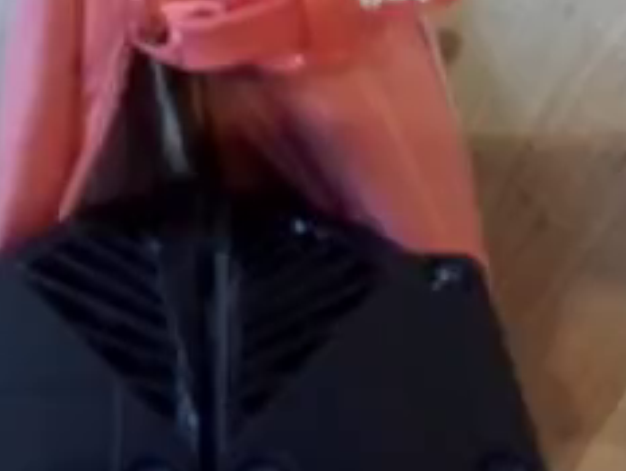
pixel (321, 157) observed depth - 0.188 metres
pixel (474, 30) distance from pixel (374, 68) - 0.059 metres
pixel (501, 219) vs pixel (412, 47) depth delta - 0.049 metres
